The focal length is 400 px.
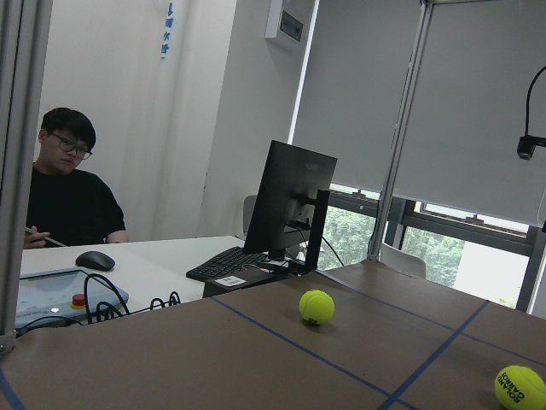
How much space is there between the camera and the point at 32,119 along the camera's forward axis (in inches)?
18.69

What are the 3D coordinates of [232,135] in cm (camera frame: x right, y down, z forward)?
(-25.4, -44.5, 247.7)

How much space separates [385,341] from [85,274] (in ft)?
2.40

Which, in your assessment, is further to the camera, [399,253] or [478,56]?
[478,56]

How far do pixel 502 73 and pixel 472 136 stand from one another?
1.284ft

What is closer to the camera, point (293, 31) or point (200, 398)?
point (200, 398)

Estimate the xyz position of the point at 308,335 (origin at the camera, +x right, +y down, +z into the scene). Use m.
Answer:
(0.065, 0.236, 0.728)

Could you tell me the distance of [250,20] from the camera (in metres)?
2.41

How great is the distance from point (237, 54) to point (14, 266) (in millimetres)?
2135

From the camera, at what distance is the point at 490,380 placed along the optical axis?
0.69 meters

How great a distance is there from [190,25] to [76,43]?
66.6 cm

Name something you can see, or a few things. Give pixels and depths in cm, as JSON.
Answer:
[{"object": "seated person", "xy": [68, 196], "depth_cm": 160.1}]

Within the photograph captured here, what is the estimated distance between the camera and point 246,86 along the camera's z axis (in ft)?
8.19

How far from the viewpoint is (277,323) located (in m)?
0.75

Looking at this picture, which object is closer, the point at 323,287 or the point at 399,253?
the point at 323,287

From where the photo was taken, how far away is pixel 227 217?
8.494ft

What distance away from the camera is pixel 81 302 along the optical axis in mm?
813

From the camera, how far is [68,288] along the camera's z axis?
90.1cm
